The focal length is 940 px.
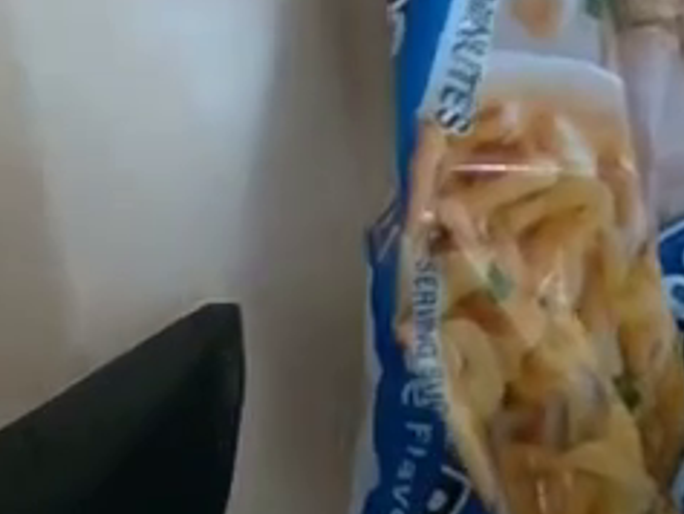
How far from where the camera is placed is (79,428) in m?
0.077

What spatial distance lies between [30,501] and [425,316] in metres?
0.040

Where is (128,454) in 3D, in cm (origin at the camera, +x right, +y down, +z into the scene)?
(-1.6, 1.5, 7.5)

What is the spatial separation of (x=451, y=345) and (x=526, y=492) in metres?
0.016

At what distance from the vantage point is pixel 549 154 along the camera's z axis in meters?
0.094

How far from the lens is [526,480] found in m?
0.092

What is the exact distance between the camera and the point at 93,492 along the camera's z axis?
0.224ft

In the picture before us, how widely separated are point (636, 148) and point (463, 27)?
23 mm

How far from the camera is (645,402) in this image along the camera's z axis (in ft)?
0.316

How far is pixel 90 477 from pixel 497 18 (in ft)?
0.191

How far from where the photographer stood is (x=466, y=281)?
0.092 meters

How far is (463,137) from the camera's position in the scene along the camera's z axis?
93mm

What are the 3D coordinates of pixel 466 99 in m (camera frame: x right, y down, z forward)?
(0.012, -0.016, 0.093)

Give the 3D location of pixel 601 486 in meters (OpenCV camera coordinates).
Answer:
(0.025, 0.022, 0.092)

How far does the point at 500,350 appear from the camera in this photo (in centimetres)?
9.2

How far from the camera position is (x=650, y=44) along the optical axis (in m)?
0.100

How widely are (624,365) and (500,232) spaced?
0.019 meters
